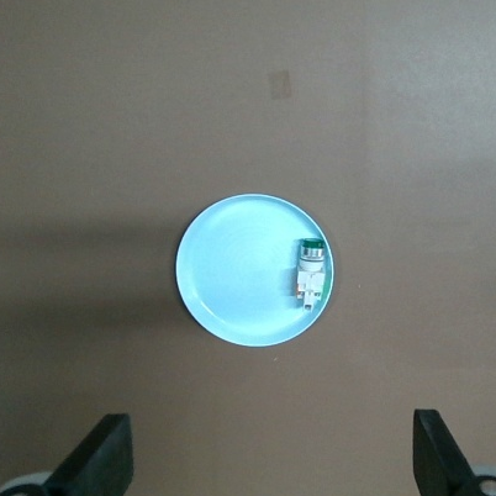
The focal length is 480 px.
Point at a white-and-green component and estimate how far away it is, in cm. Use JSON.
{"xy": [310, 274], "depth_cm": 54.5}
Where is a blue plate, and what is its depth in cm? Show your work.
Position in the image: (235, 269)
Edge pixels: (175, 270), (333, 270)
Apparent size = 333 - 175 = 158 px
Actual size ≈ 18.7 cm
Distance from the camera = focal length · actual size / apparent size = 480 · 18.7 / 158 = 56.8 cm
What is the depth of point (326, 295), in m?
0.57
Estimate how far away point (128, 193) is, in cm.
55.9
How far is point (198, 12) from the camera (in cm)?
52.1
